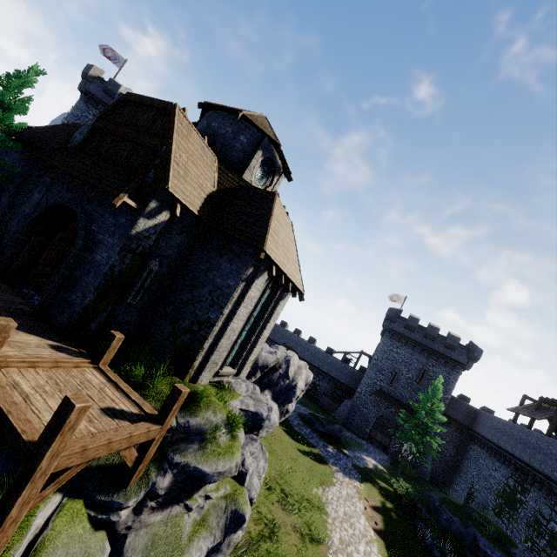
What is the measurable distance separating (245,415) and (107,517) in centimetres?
604

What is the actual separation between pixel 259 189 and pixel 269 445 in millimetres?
15817

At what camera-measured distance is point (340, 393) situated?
4153cm

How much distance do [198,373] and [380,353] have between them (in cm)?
3281

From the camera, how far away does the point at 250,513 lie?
9883 mm

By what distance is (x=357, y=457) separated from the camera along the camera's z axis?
1044 inches

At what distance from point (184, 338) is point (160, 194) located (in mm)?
5441

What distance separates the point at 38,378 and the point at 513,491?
33.9 metres

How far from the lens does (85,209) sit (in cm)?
1034

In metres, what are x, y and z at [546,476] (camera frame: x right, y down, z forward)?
(19.19, 14.20, 19.97)

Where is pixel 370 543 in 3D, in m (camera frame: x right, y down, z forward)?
(4.88, 14.10, 14.81)

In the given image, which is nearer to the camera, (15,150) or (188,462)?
(188,462)

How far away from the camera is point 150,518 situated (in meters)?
7.67

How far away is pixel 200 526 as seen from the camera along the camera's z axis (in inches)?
340

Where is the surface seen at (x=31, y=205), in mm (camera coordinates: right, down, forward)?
(-10036, -2956, 11328)

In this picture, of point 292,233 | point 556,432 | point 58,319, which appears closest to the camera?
point 58,319

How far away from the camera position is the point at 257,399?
13422 mm

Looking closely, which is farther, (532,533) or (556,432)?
(556,432)

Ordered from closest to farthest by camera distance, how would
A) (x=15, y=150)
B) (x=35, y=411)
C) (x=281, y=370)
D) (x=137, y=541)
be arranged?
1. (x=35, y=411)
2. (x=137, y=541)
3. (x=281, y=370)
4. (x=15, y=150)

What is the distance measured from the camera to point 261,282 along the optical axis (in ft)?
39.6

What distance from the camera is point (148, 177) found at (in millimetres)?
9758

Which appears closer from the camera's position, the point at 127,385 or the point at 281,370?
the point at 127,385

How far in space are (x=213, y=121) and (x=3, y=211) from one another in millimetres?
14465
